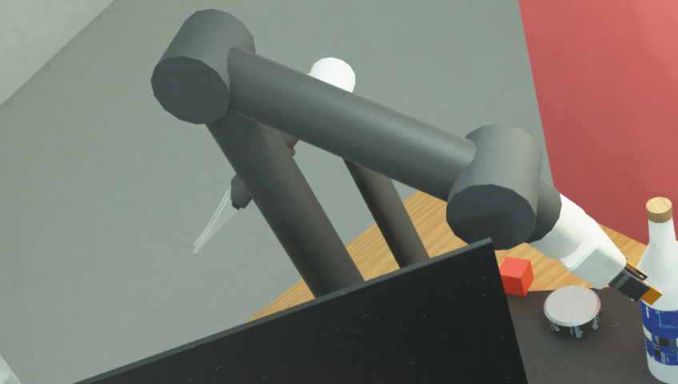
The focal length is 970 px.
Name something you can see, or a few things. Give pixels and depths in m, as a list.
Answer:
- bottle (667, 282): 1.238 m
- cube (516, 275): 1.541 m

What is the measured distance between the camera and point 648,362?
1.373m

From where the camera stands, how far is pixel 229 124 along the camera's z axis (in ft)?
3.717

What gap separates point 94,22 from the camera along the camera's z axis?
5273mm

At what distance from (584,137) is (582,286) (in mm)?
527

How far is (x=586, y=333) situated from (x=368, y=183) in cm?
43.3

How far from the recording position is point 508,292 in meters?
1.573

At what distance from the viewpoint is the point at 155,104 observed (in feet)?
14.290

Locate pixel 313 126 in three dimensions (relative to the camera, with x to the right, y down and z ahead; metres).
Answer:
(-0.028, -0.071, 1.059)

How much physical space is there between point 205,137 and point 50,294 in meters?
0.933

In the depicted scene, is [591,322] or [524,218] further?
[591,322]

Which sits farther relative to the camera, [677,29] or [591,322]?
[677,29]

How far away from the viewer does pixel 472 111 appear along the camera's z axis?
3615 mm

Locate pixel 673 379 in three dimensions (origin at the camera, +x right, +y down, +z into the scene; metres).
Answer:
(0.466, 0.261, 1.347)

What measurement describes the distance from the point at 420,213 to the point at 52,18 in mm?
3770

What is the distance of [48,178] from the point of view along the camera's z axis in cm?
412.1

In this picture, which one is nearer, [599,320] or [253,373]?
[253,373]

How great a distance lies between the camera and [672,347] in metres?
1.305
